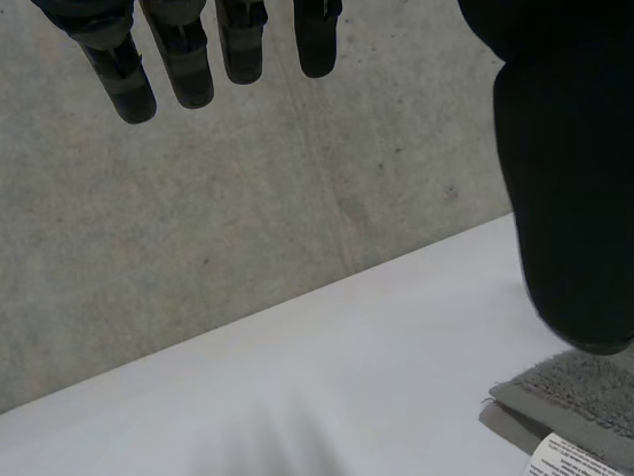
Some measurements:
**Question:** Tell me the distance from the camera to the surface at column 359, row 10.
**Answer:** The surface at column 359, row 10 lies at roughly 70.2 cm from the camera.

**Question:** Quick one: depth of the surface at column 68, row 235?
**Answer:** The scene depth at the surface at column 68, row 235 is 61.7 cm.

**Question:** Distance between the surface at column 267, row 127 and the surface at column 462, row 177 please
**Answer:** Straight-line distance, the surface at column 267, row 127 to the surface at column 462, row 177: 34.5 cm.

**Question:** Distance of the surface at column 475, row 152 from camera < 50 cm? (yes/no)
**Answer:** No.

**Question:** The surface at column 68, row 235 from the surface at column 359, row 10, distance?
**Answer:** Measured point to point, the surface at column 68, row 235 and the surface at column 359, row 10 are 54.1 cm apart.

